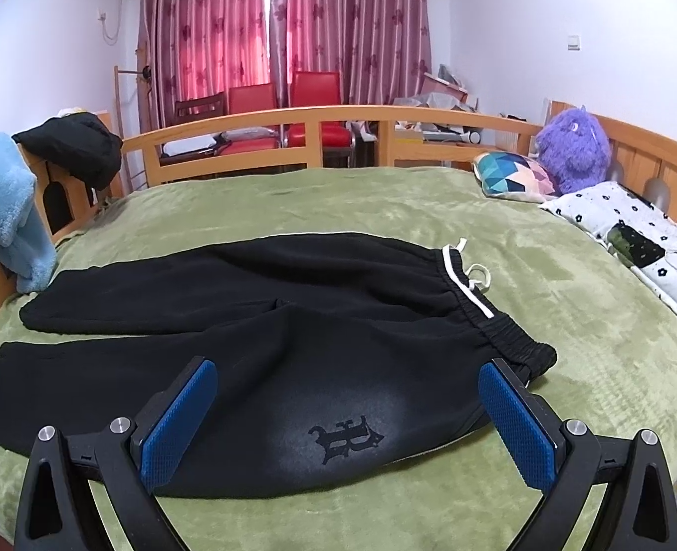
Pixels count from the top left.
Point to the green blanket, then give the depth in millimeters.
Answer:
(292, 201), 853 mm
What's the depth of the purple plush toy in this frame (millimeters)?
Answer:
roughly 832 mm
black sweatpants visible? Yes or no?
Answer:
yes
Estimate depth: the gothic logo. Report lengths in millimeters.
Answer:
roughly 270 mm
